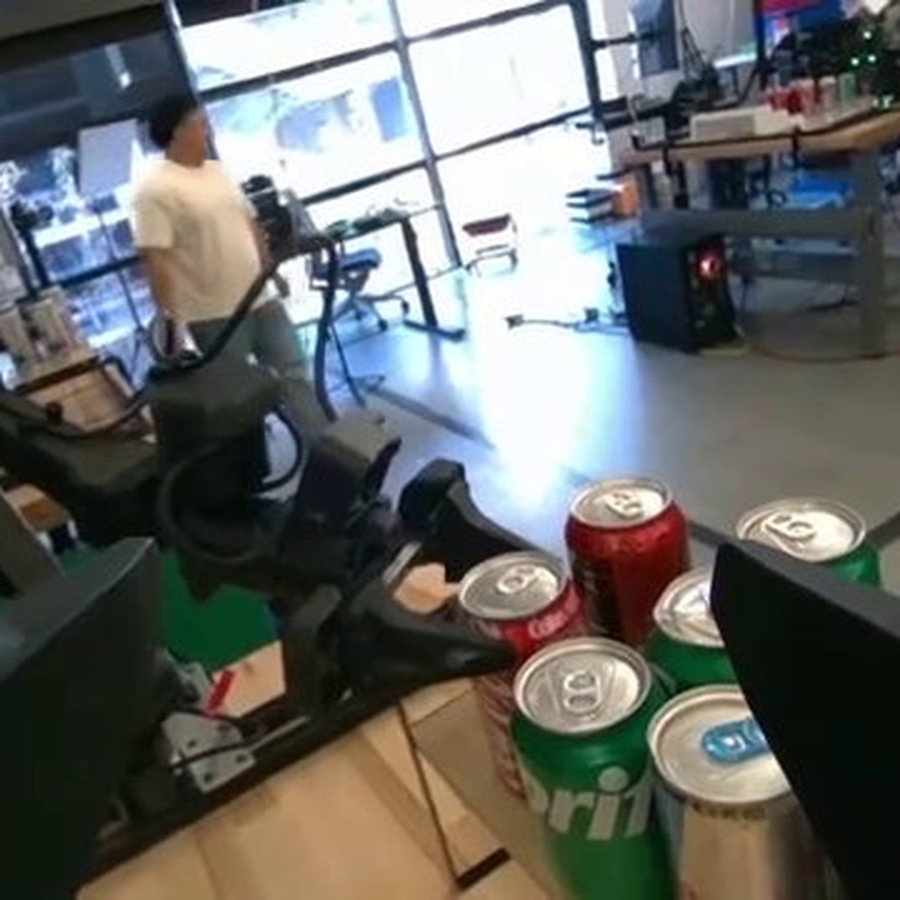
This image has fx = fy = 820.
Question: Which way do you tap the green can located at x=811, y=526, right or left in this view, to close the gap between it and the red can located at x=521, y=608?
Answer: left

Question: Which direction, left or right from the camera's perspective, does the green can located at x=811, y=526 travel if someone pushes it directly toward the red can located at x=521, y=608?
Answer: left

